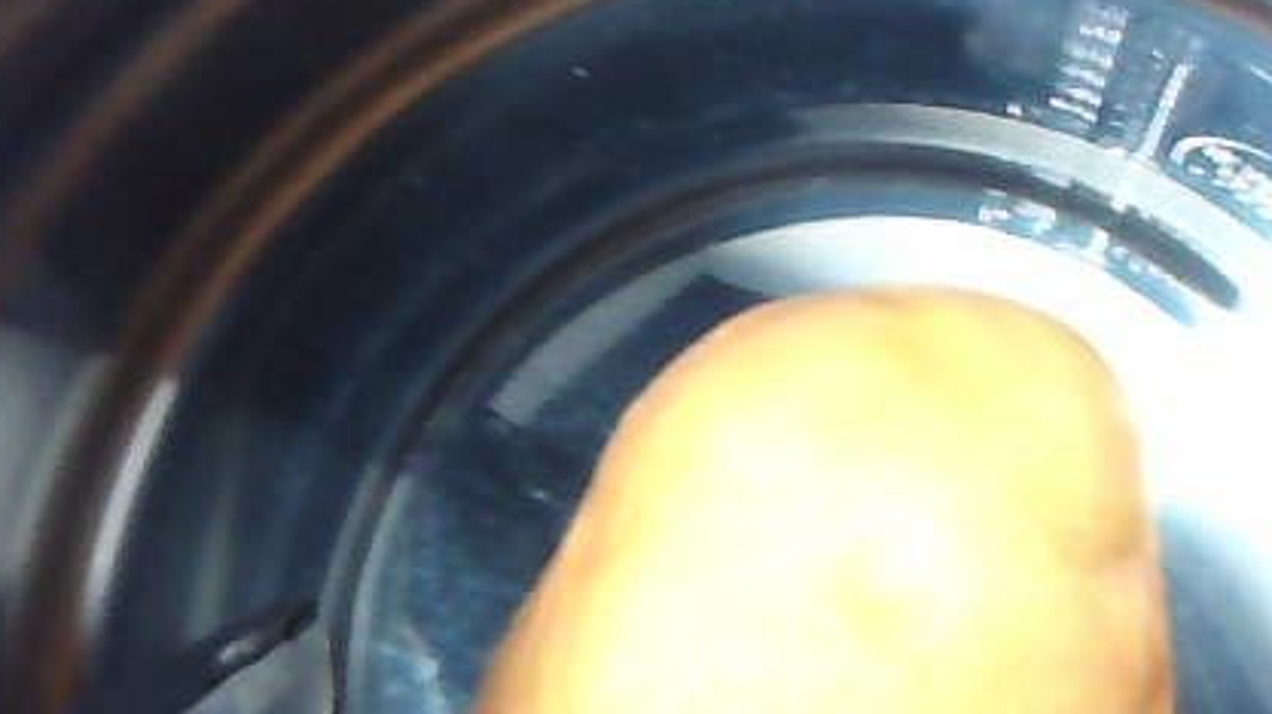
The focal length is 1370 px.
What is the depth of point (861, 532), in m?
0.103
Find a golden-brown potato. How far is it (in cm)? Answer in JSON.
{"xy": [819, 675], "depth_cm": 10.0}
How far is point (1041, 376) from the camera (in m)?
0.112
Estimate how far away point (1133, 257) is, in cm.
17.3
